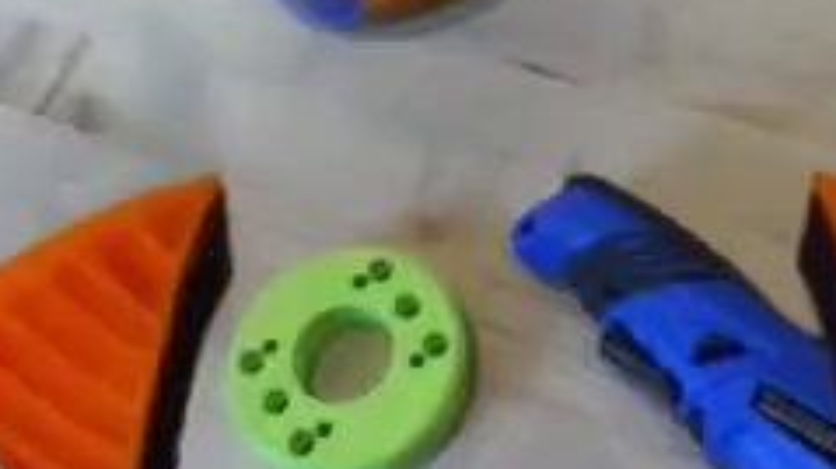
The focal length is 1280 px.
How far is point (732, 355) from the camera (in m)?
0.414
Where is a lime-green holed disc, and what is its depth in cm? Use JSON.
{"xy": [337, 442], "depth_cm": 45.0}
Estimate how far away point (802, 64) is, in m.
0.522
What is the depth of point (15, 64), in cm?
60.8
